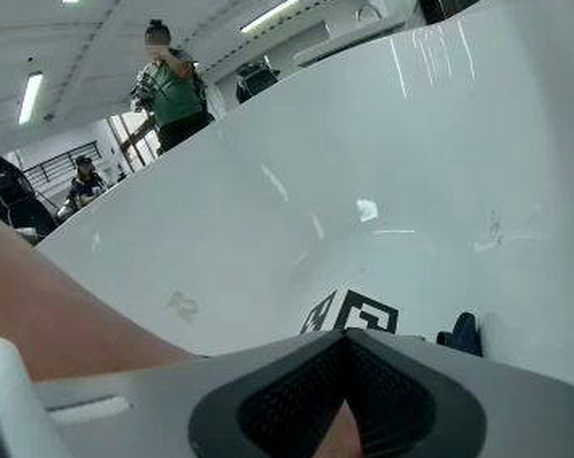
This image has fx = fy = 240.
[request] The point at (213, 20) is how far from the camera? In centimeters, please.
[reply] 349.4 cm
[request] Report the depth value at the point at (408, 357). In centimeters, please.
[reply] 7.3 cm
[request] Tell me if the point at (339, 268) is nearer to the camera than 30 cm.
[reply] nope
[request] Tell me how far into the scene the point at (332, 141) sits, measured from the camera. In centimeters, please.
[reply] 72.1 cm
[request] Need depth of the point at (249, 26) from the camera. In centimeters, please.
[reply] 375.5 cm
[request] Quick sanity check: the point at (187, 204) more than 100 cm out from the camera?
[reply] nope
